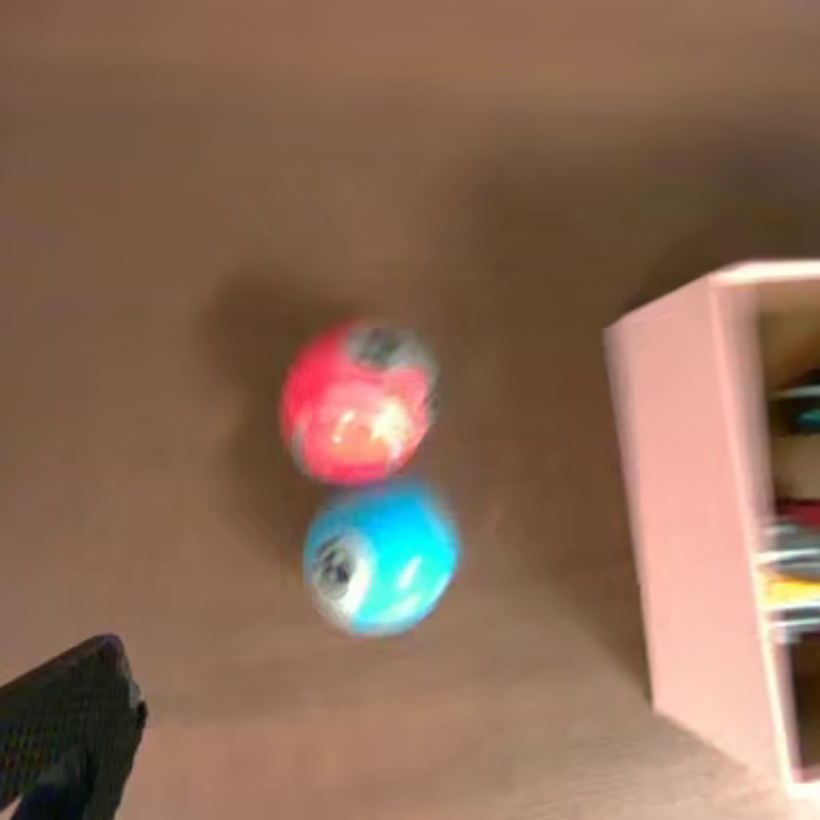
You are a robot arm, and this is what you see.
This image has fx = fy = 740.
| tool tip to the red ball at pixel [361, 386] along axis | 0.18 meters |
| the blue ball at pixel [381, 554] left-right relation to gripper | left |
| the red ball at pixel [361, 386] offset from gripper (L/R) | 0.05 meters left |
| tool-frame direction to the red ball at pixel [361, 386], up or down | down |
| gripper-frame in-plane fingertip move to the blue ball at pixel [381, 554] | 0.04 meters left; 0.09 meters down |
